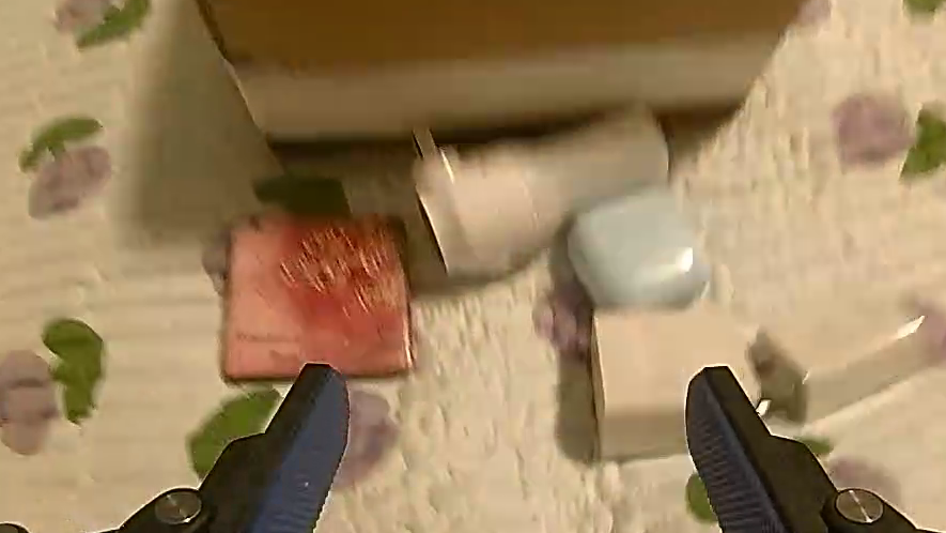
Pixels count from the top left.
Rotate this image 180 degrees: would the white adapter then appear higher than the white cylinder at (540, 195)?
yes

Should someone behind the camera, looking the same way, grab the white block at (652, 377) with their right or left hand to avoid reaching across their body?
right

If the column index for the white block at (652, 377) were accidentally copied from the white adapter, would it be too small or too large, with columns numbered left to right?
too large

